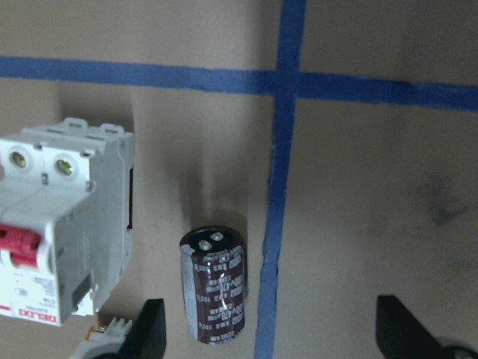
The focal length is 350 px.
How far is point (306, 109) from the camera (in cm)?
15.5
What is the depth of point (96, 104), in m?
0.165
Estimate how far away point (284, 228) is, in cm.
17.7
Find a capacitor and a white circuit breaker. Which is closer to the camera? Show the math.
Capacitor: pixel (214, 284), depth ~ 15.8 cm
White circuit breaker: pixel (60, 239), depth ~ 11.8 cm
Depths: 11.8 < 15.8
Answer: white circuit breaker
